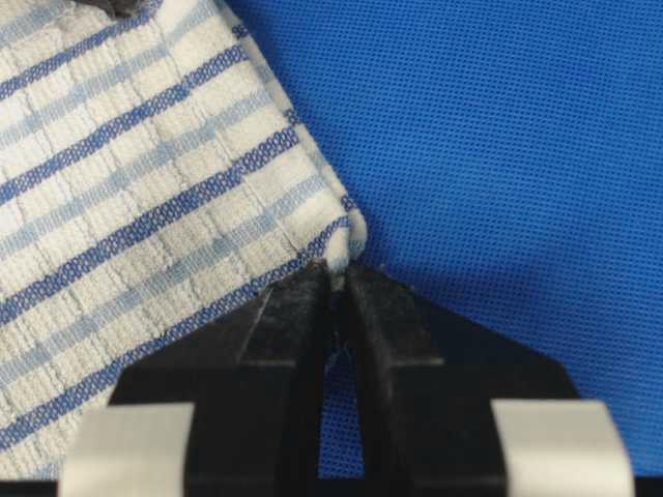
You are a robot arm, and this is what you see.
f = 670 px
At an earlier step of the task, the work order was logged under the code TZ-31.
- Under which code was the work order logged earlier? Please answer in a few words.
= Code TZ-31.
- Find the distance between point (610, 32) and the towel near (136, 176). Give it in inches. Number only.
= 5.0
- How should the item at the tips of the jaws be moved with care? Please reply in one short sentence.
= Keep a firm grip on its corner and lift it slowly so that the fabric does not slip or bunch up.
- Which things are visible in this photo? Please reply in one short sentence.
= The photo shows a white cloth with blue stripes, a blue woven surface and black gripper jaws with white parts.
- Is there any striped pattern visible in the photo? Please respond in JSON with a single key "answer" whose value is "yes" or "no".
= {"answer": "yes"}
